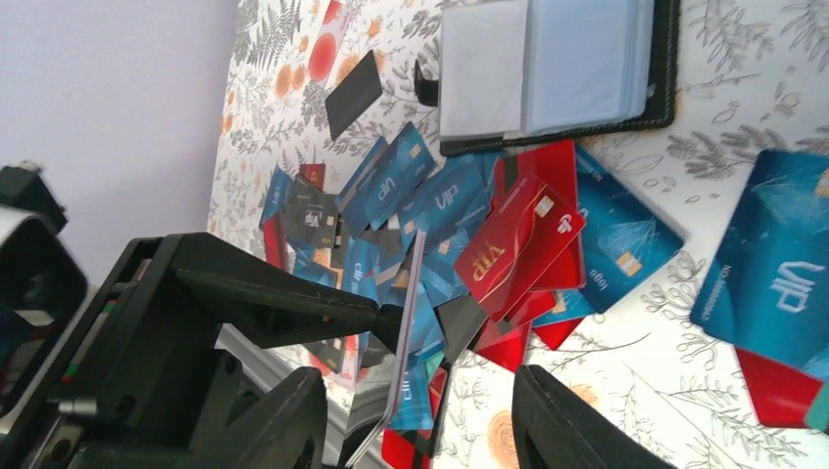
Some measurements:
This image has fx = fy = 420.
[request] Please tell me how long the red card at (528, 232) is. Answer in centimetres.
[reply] 8.7 centimetres
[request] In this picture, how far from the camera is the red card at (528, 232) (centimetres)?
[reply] 25.6 centimetres
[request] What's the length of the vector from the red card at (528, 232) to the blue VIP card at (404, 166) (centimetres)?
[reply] 13.7 centimetres
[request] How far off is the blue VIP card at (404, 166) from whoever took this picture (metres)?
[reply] 0.353 metres
